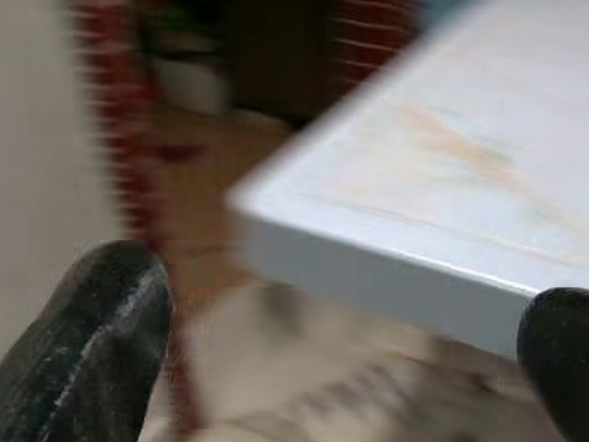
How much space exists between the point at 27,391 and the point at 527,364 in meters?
0.08

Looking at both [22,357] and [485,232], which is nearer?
[22,357]

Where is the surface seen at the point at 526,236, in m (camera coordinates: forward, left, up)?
(0.306, -0.120, -0.008)

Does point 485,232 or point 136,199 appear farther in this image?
point 136,199

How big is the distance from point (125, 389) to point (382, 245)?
23.4 centimetres

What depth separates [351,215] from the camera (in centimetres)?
32.9

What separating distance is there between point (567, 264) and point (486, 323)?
48mm

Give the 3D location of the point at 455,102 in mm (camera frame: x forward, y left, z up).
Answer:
(461, -123, 90)

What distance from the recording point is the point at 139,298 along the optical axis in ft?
0.28

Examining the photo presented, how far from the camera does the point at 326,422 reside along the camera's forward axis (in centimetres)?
105.8

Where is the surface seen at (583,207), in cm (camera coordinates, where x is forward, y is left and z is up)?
(32.8, -16.0, 0.8)

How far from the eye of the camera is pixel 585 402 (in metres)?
0.08

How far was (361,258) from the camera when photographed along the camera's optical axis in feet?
1.01

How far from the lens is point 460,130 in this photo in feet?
1.37

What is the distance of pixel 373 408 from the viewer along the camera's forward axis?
1.08m

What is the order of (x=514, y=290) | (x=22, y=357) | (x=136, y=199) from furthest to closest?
1. (x=136, y=199)
2. (x=514, y=290)
3. (x=22, y=357)

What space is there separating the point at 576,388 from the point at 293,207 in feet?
0.84

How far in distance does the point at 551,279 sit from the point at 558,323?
19.9cm

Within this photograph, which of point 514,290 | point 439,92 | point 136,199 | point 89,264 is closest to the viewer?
point 89,264

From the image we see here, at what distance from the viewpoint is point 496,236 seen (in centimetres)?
30.7

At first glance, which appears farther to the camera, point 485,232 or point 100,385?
point 485,232

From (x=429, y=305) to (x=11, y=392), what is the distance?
0.849 ft

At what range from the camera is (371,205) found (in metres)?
0.34
